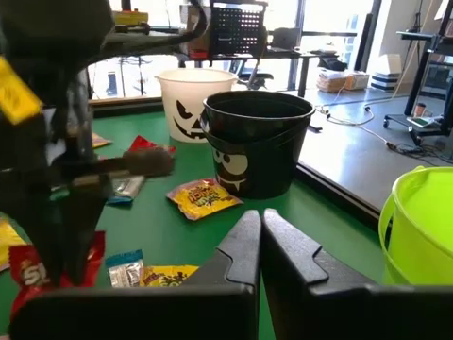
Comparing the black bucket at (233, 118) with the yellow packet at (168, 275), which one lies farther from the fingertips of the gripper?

The black bucket

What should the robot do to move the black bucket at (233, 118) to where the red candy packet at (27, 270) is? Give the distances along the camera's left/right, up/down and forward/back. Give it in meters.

Left by 0.158m, down by 0.137m and back by 0.118m

